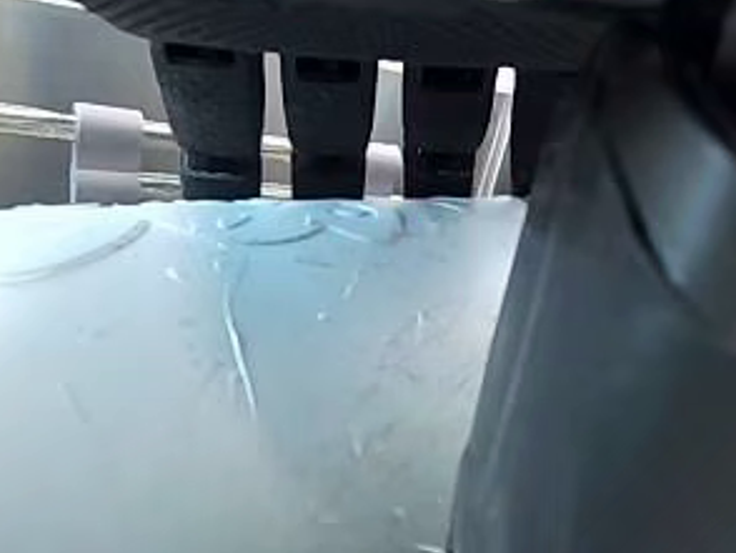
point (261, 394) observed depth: 96 millimetres
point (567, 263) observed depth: 59 millimetres
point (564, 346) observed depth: 61 millimetres
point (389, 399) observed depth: 98 millimetres
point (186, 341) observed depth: 97 millimetres
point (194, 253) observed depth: 105 millimetres
